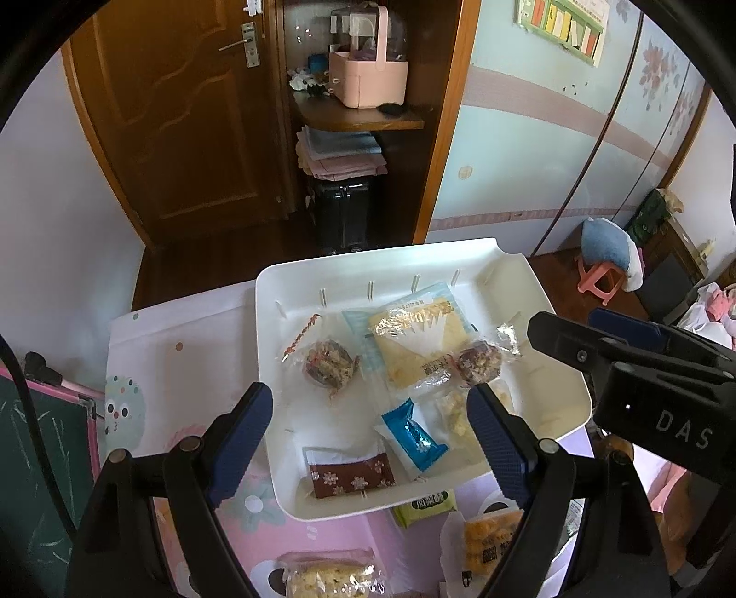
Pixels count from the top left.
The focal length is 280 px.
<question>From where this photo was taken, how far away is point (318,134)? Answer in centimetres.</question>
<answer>90.8 centimetres</answer>
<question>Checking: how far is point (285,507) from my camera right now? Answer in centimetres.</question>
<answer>17.2 centimetres</answer>
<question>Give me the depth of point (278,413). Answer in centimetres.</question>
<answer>24.2 centimetres</answer>
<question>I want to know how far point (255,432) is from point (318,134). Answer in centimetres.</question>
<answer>109.4 centimetres</answer>
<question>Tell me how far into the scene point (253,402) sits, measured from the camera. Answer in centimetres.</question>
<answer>9.5 centimetres</answer>
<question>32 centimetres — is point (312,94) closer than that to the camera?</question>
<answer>No</answer>
